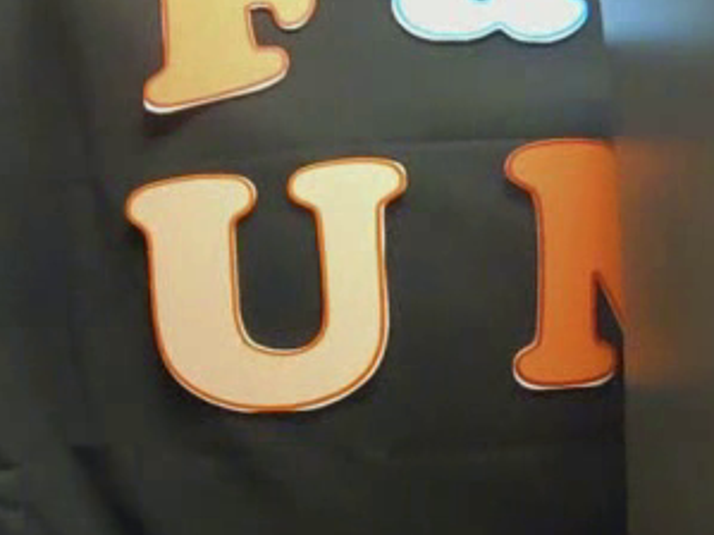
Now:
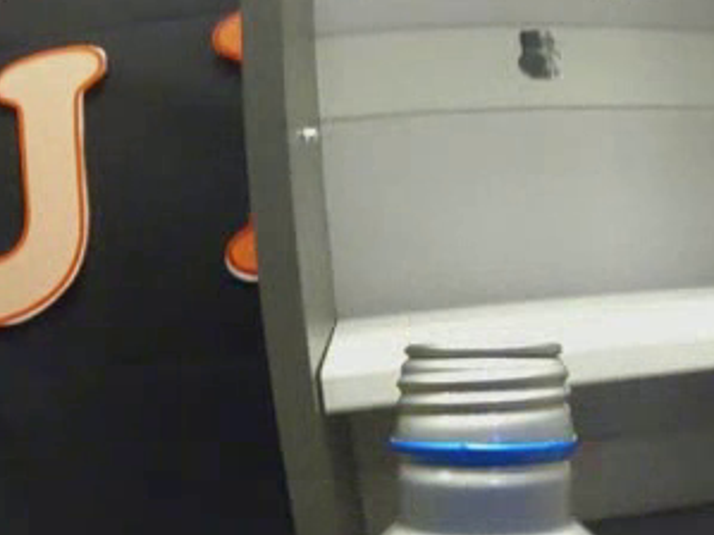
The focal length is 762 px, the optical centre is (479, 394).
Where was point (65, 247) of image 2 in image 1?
[365, 346]
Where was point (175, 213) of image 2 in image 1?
[465, 324]
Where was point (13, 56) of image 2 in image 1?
[304, 156]
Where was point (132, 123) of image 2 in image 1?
[429, 237]
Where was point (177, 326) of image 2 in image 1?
[456, 421]
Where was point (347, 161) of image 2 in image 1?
hidden
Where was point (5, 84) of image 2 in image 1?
[301, 185]
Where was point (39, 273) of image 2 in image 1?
[336, 367]
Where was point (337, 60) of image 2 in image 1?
hidden
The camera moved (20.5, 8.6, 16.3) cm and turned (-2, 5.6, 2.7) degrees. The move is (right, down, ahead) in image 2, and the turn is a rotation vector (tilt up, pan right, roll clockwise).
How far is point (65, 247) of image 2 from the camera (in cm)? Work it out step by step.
Match in image 1: (365, 346)
Lens distortion: too large to triangulate
Depth by eye ≈ 70.5 cm
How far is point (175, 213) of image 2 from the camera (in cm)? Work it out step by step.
Match in image 1: (465, 324)
Lens distortion: too large to triangulate
Depth by eye ≈ 71.9 cm
